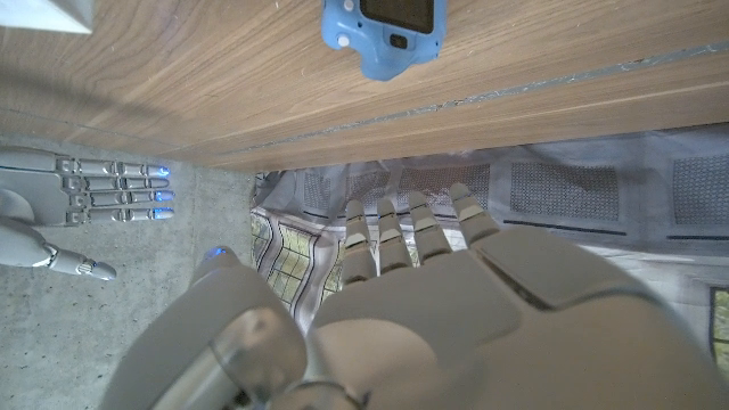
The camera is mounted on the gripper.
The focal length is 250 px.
Question: Distance of the spot at pixel (357, 82) from the lens?
[A] 311 millimetres
[B] 588 millimetres
Answer: A

Question: Relative to the camera, is the spot at pixel (204, 60) nearer than the spot at pixel (238, 208)?
[A] Yes
[B] No
Answer: A

Question: Is the spot at pixel (653, 43) further back in the scene than the spot at pixel (245, 222)?
[A] No
[B] Yes
Answer: A

Question: i need the depth for the spot at pixel (539, 162)
[A] 865 millimetres
[B] 2496 millimetres
[C] 509 millimetres
[D] 1469 millimetres
Answer: C

Question: What distance is the spot at pixel (483, 81) from the camera at?
[A] 536 millimetres
[B] 300 millimetres
Answer: B

Question: I want to know how far the spot at pixel (539, 162) is from the spot at pixel (653, 43).
[A] 161 millimetres
[B] 299 millimetres
[C] 554 millimetres
[D] 1026 millimetres
Answer: B

